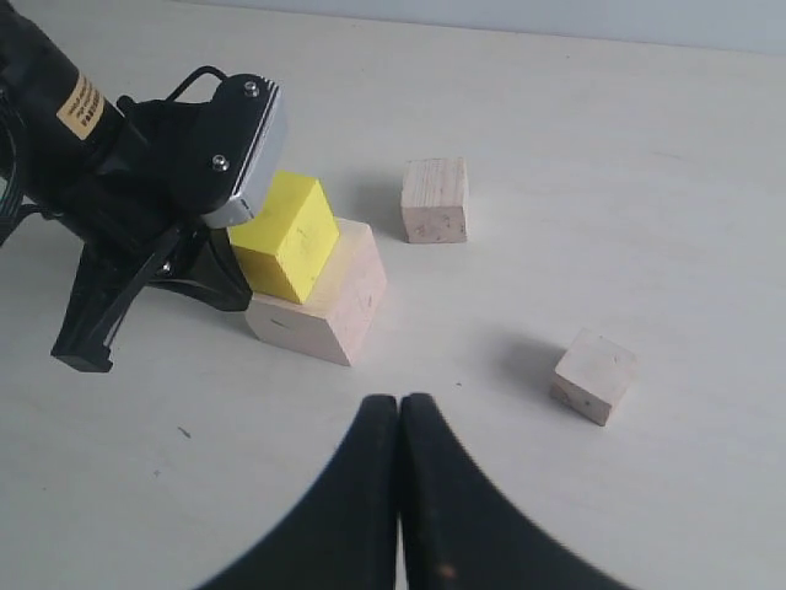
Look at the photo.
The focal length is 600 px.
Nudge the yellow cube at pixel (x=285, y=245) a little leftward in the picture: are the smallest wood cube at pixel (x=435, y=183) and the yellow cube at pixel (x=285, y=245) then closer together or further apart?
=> further apart
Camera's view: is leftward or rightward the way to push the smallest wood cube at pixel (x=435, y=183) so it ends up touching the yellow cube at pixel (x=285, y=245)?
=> leftward
